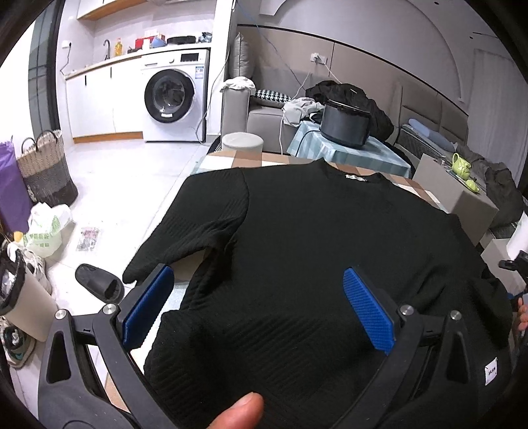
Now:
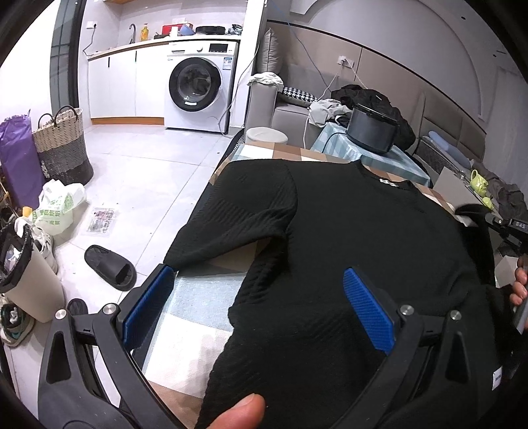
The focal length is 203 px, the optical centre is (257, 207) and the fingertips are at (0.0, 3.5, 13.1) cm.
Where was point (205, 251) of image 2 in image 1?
[153, 264]
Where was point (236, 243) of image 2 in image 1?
[175, 256]
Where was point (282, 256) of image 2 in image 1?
[221, 265]
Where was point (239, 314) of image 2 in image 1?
[182, 319]
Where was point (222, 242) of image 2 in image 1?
[165, 255]
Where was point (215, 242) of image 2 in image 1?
[162, 255]
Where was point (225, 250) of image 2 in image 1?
[167, 263]
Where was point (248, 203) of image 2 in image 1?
[199, 216]
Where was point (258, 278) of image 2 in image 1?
[199, 286]
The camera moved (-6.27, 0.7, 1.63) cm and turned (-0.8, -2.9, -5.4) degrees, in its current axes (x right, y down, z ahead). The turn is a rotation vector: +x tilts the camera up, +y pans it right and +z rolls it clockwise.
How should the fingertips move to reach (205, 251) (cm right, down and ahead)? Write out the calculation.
In image 1: (153, 264)
Lens distortion: too large to triangulate
Depth ≈ 20.9 cm
Right of the camera ≈ -5.6 cm
Down from the camera ≈ 4.7 cm
Offset = (right, down, depth) − fingertips = (-5.6, 4.7, 20.9) − (0.0, 3.5, 13.1) = (-5.6, 1.2, 7.8) cm
Between the fingers? no
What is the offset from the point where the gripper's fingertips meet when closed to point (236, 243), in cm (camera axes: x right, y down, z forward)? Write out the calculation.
In image 1: (175, 256)
Lens distortion: too large to triangulate
Depth ≈ 21.1 cm
Right of the camera = (x − centre x) × depth ÷ focal length = (236 − 257) × 21.1 ÷ 203 = -2.2 cm
Down from the camera = (y − centre y) × depth ÷ focal length = (243 − 207) × 21.1 ÷ 203 = 3.7 cm
Offset = (right, down, depth) − fingertips = (-2.2, 3.7, 21.1) − (0.0, 3.5, 13.1) = (-2.2, 0.2, 8.0) cm
Between the fingers? no
